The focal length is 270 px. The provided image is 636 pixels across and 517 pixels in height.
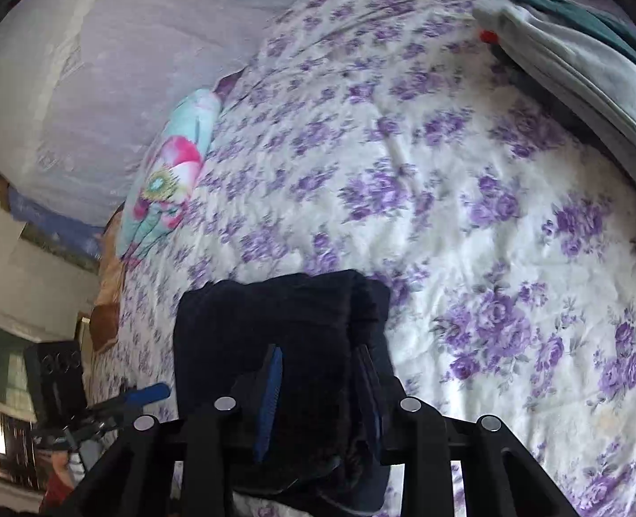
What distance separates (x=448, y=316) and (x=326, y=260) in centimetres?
11.9

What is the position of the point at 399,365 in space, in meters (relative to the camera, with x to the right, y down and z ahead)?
(0.053, 0.069, 0.162)

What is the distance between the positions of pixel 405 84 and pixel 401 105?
0.042 metres

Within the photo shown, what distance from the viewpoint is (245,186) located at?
1.362 ft

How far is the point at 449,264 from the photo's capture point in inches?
6.70

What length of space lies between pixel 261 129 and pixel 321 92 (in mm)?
149

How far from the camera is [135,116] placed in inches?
25.86

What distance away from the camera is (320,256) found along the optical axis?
0.250m

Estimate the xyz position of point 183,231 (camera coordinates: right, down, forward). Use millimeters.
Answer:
(-265, -57, 490)

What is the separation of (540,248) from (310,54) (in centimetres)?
53.9

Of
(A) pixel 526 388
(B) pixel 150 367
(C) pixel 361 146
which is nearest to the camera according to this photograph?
(A) pixel 526 388

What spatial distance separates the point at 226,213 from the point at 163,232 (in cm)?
26.2

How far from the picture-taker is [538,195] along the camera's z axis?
14.0 cm

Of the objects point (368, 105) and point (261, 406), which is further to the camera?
point (368, 105)

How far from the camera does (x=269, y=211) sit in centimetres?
34.1

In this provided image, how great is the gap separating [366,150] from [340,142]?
46mm

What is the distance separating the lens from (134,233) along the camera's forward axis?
0.600 meters

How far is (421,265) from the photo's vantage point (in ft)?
0.596

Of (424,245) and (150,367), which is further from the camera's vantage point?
(150,367)

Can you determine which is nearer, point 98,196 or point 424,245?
point 424,245

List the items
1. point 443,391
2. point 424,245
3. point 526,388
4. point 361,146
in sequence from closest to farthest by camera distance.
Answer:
point 526,388
point 443,391
point 424,245
point 361,146

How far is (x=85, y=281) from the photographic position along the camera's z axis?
1288mm

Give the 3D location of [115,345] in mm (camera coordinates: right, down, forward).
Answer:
(-620, 252, 631)
